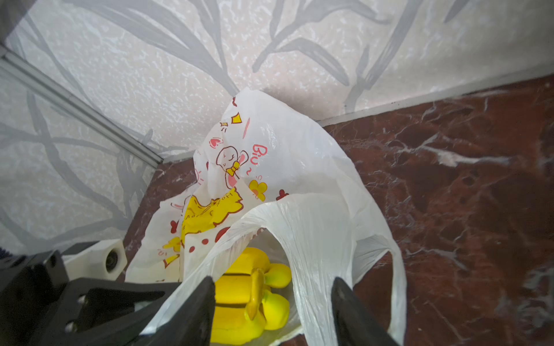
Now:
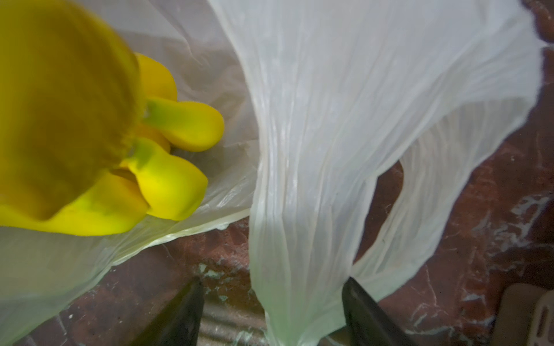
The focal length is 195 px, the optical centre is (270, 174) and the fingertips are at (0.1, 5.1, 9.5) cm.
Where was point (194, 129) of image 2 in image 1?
[279, 279]
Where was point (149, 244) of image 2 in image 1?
out of view
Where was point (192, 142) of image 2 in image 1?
[280, 285]
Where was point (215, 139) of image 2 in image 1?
[288, 280]
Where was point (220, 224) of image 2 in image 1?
[299, 330]
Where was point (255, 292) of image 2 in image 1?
out of view
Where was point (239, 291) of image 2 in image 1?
out of view
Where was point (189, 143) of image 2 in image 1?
[278, 286]
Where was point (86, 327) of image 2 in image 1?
out of view
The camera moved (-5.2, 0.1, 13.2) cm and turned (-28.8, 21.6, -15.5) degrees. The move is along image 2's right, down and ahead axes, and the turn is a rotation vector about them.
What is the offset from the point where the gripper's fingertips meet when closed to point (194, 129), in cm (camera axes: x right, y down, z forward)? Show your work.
Same point in image 1: (279, 279)
Lens distortion: small, but non-square pixels can throw off triangulation
Depth by eye ≈ 10.7 cm
Right of the camera ≈ -4.2 cm
Down from the camera ≈ -2.3 cm
From the fingertips = (right, down, depth) − fingertips = (-4.2, -2.3, 10.7) − (0.1, 5.1, 9.5) = (-4.3, -7.4, 1.2) cm
If I closed now, would that point be between the fingertips? no
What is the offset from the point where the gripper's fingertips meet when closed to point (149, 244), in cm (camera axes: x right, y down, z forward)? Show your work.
Same point in image 1: out of view, so can't triangulate
Depth by eye ≈ 14.3 cm
Right of the camera ≈ -8.9 cm
Down from the camera ≈ 4.8 cm
From the fingertips = (right, down, depth) − fingertips = (-8.9, 4.8, 14.3) − (0.1, 5.1, 9.5) = (-9.0, -0.3, 4.8) cm
If I closed now, would that point be between the fingertips? no
